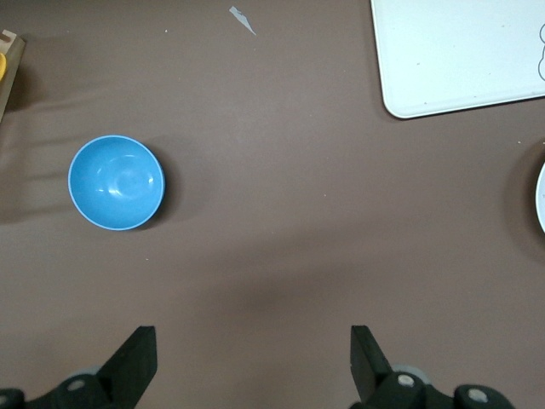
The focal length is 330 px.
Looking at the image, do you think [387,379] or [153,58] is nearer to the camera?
[387,379]

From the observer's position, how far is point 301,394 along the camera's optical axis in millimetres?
553

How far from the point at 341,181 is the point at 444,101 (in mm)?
200

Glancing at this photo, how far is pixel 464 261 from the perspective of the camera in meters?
0.535

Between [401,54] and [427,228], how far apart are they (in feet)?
0.901

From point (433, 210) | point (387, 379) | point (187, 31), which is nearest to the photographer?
point (387, 379)

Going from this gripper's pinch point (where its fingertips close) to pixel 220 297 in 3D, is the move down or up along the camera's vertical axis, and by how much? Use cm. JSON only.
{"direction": "down", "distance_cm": 8.3}

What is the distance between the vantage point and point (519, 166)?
52.1 cm

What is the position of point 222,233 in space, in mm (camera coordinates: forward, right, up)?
(523, -83, -39)

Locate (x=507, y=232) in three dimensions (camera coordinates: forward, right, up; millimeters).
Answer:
(531, 377, -39)

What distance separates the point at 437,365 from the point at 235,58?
0.596 metres

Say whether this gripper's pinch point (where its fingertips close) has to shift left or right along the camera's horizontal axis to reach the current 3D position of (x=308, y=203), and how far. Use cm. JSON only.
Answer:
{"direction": "right", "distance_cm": 6.3}

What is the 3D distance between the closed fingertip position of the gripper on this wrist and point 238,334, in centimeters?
40.7

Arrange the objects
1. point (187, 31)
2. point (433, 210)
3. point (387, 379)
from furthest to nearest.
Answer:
point (433, 210)
point (187, 31)
point (387, 379)

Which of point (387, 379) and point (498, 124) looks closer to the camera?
point (387, 379)

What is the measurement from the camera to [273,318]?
0.539 metres

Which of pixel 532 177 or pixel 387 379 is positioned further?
pixel 532 177

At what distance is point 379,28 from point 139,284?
21.50 inches

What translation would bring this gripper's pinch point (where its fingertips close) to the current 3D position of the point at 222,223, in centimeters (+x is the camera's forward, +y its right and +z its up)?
(35.8, -7.3, 3.8)

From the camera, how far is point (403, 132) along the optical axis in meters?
0.512

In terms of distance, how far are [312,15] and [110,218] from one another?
1.399 ft

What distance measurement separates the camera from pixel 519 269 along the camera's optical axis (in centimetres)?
53.8

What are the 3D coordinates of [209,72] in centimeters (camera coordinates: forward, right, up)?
(49.8, -9.9, 20.5)

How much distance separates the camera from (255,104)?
1.654 feet

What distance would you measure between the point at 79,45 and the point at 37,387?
1.817 ft

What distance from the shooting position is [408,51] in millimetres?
499

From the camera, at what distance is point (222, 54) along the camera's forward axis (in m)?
0.496
